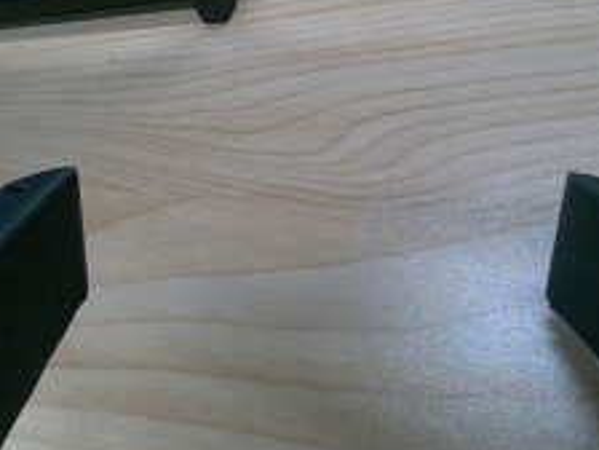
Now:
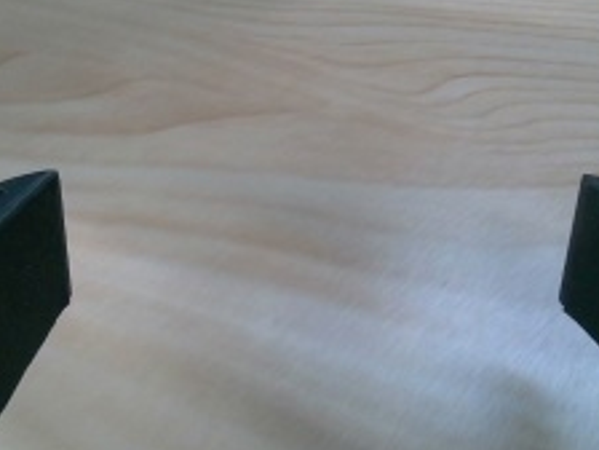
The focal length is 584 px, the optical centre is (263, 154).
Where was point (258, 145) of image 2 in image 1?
[156, 247]
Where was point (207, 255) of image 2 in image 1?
[104, 392]
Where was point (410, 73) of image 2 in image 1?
[312, 128]
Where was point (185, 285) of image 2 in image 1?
[82, 434]
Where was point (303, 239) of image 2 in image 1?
[205, 355]
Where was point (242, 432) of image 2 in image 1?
out of view
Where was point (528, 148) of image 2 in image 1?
[447, 194]
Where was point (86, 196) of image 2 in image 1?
out of view
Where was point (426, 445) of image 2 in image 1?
out of view
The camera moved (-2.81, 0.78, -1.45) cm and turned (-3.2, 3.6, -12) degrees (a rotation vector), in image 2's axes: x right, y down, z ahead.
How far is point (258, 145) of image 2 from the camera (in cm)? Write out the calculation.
Same point in image 1: (156, 247)
Lens distortion: small
Without the rotation = (156, 247) rotated by (3.2, -3.6, 12) degrees = (105, 187)
Shift in x = 105 − 258 = -153 px
Pixels from centre = 105 − 263 = -158 px
Depth = (focal length × move right − pixels from centre × move ahead) ÷ shift = (584 × (-2.81) − (-158) × (-1.45)) ÷ (-153) = (-1641.04 − 229.1) ÷ (-153) = -1870.14 ÷ (-153) = 12.2 cm
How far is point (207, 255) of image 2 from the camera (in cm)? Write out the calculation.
Same point in image 1: (104, 392)
Lens distortion: small
Without the rotation = (104, 392) rotated by (3.2, -3.6, 12) degrees = (24, 318)
Shift in x = 24 − 207 = -183 px
Pixels from centre = 24 − 263 = -239 px
Depth = (focal length × move right − pixels from centre × move ahead) ÷ shift = (584 × (-2.81) − (-239) × (-1.45)) ÷ (-183) = (-1641.04 − 346.55) ÷ (-183) = -1987.59 ÷ (-183) = 10.9 cm
